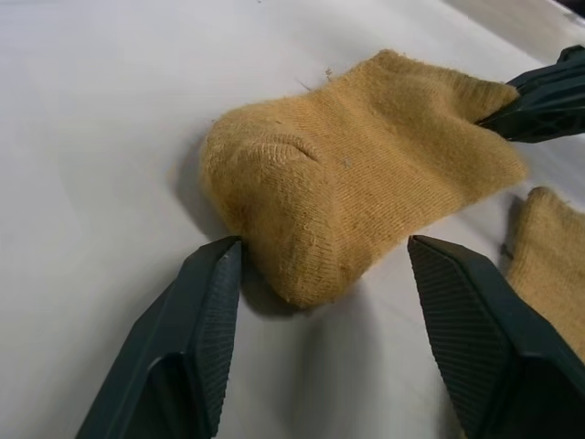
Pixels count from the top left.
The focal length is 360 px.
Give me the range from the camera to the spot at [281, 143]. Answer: 4 inches.
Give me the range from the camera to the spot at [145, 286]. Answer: 4 inches.
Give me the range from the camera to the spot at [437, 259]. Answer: 3 inches.
